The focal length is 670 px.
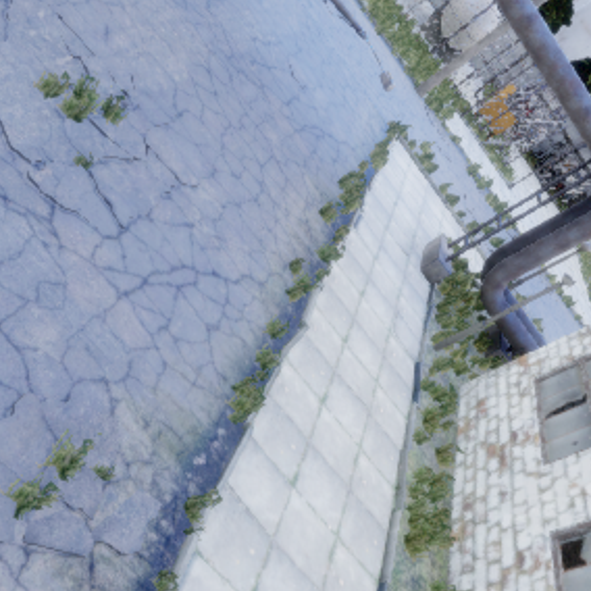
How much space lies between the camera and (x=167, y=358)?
822 cm

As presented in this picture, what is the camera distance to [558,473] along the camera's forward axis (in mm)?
11421

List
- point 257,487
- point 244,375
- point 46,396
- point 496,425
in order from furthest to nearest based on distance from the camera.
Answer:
point 496,425, point 244,375, point 257,487, point 46,396

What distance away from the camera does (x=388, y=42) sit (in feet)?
101

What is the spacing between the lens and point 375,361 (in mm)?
13044

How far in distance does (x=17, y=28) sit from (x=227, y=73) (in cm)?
584

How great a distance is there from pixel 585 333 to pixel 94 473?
1150cm

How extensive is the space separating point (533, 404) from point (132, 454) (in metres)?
9.27

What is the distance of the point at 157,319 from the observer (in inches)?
333

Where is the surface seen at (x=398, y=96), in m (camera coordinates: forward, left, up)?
(27.21, -3.95, 7.73)

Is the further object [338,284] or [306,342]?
[338,284]

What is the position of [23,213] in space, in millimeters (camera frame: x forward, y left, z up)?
(7543, 3143, 923)

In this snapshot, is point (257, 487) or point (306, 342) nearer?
point (257, 487)

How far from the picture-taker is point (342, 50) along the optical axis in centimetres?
2365

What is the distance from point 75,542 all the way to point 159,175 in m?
5.96

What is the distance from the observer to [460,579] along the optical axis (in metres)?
10.7

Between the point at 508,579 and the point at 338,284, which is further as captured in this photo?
the point at 338,284

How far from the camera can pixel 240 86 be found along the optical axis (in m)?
14.7

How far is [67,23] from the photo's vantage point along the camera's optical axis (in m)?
10.3

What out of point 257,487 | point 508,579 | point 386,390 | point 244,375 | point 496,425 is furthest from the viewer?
point 496,425

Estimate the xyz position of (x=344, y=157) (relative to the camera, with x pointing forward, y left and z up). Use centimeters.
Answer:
(1792, -121, 357)

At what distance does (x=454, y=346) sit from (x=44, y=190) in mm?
11961

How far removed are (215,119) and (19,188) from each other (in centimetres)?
580
